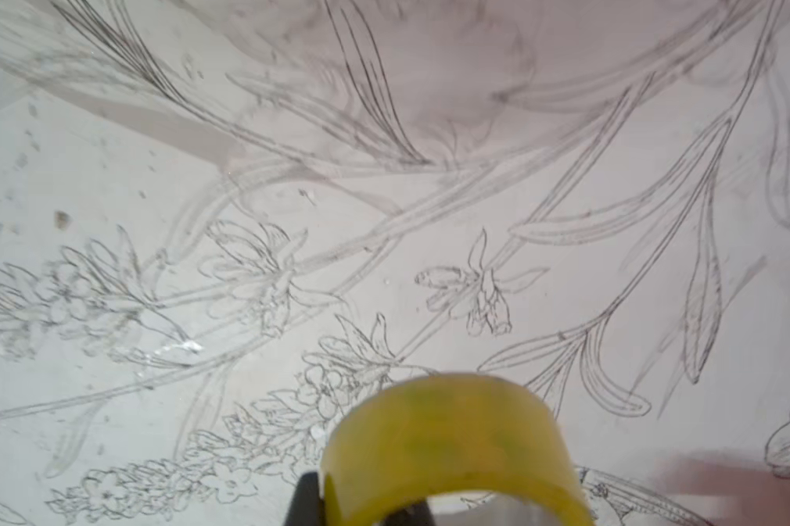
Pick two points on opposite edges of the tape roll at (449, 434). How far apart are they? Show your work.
Real span ≈ 4.1 cm
Edges: (326, 511), (581, 491)
Apparent span = √((581 - 326)² + (511 - 491)²) = 256 px
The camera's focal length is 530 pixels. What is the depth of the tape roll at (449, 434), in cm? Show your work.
Depth = focal length · real span / apparent span = 530 · 4.1 / 256 = 8.5 cm
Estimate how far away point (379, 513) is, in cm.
8.0
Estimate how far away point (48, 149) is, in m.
0.18
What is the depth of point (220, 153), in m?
0.18
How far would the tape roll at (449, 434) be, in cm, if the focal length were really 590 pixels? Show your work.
Depth = focal length · real span / apparent span = 590 · 4.1 / 256 = 9.4 cm
